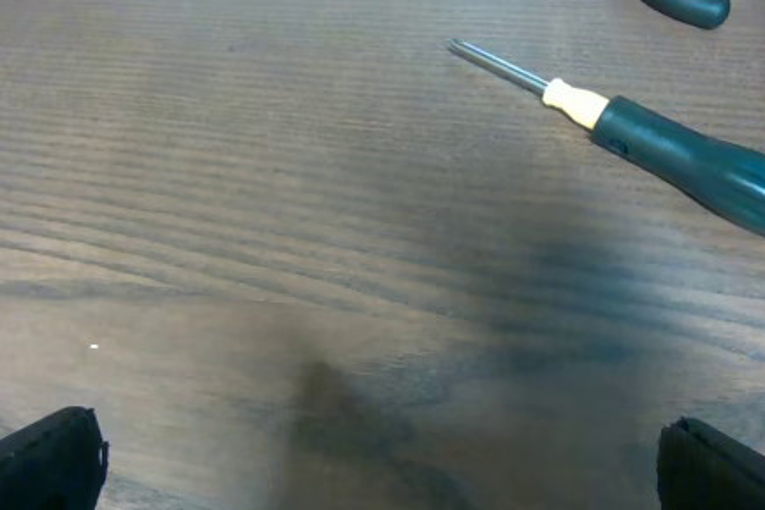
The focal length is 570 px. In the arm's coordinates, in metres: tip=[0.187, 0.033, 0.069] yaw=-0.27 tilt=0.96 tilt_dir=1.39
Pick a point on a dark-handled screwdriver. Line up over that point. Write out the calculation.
Dark-handled screwdriver: pixel (737, 180)
Spot straight below the gripper: (416, 493)
Gap right in the picture ≈ 0.105 m
Gap up in the picture ≈ 0.089 m
Picture right, in the arm's axes = (cos(yaw), sin(yaw)) = (cos(-0.27), sin(-0.27)) = (0.964, -0.267)
Picture up, in the arm's axes = (-sin(yaw), cos(yaw)) = (0.267, 0.964)
Move = gap right * picture right + gap up * picture up = 0.105 * (0.964, -0.267) + 0.089 * (0.267, 0.964) = (0.125, 0.058) m
Goal = tip + move = (0.187, 0.033) + (0.125, 0.058) = (0.312, 0.091) m
Length of the move = sqrt(0.125^2 + 0.058^2) = 0.138 m
Already lined up (within 0.02 m)? 0.138 >= 0.02, so no
